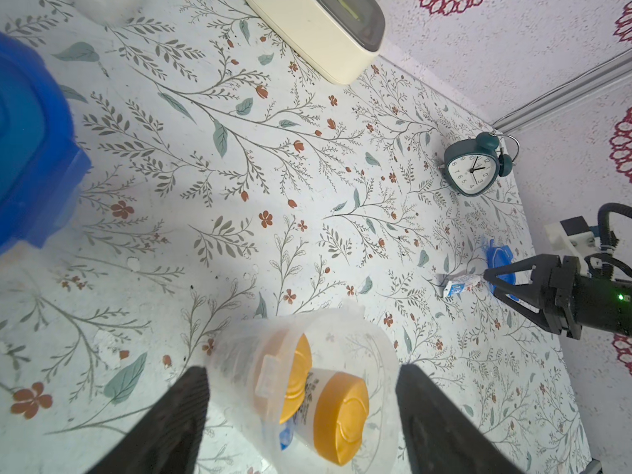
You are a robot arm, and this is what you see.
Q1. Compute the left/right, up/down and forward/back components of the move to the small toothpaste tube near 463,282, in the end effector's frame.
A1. right: 24.7 cm / down: 19.4 cm / forward: 29.5 cm

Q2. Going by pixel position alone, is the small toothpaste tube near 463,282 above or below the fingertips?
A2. above

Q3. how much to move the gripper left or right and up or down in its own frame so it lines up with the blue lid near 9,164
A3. left: 9.6 cm / up: 6.3 cm

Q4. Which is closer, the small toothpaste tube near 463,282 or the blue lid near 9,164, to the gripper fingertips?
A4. the blue lid

